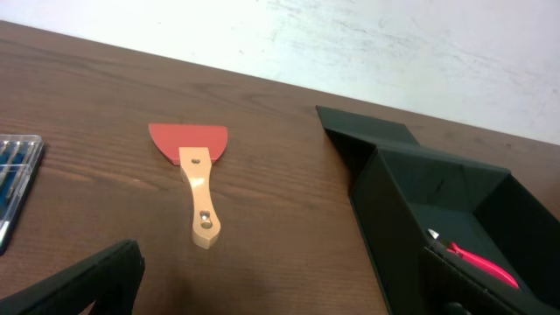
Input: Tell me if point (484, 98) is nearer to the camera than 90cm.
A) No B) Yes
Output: B
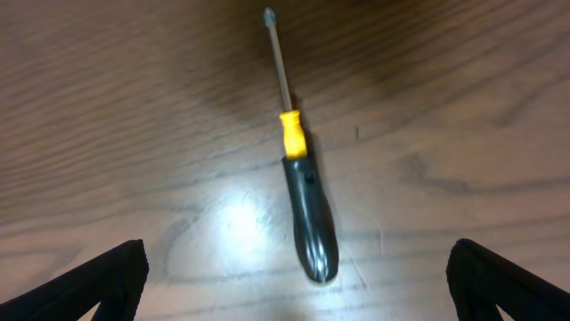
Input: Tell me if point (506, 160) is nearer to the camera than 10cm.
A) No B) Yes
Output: A
